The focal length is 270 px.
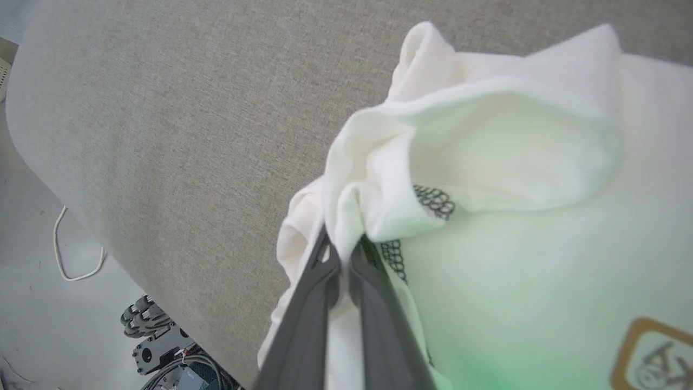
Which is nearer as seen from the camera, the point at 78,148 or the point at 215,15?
the point at 215,15

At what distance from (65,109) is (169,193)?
17.5cm

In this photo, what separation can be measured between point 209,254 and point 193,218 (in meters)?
0.03

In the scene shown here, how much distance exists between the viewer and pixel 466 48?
0.13 m

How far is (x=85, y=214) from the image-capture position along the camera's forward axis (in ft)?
0.78

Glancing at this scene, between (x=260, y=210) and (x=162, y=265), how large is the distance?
11.1cm

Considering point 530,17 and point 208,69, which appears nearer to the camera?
point 530,17

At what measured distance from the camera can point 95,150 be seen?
8.79 inches

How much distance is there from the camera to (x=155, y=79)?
19.4 centimetres

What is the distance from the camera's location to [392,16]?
14.3cm

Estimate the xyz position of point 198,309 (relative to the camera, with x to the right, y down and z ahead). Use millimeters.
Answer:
(-106, 85, 193)

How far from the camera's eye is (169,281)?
0.667ft

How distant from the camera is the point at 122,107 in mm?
208

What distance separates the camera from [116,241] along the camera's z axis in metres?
0.22

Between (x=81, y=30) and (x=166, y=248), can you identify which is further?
(x=81, y=30)

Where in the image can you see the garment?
[486,162]

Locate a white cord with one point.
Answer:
[56, 245]

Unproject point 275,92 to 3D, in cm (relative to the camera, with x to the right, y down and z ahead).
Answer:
(-4.1, -6.0, 15.9)

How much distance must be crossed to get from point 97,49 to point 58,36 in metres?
0.09
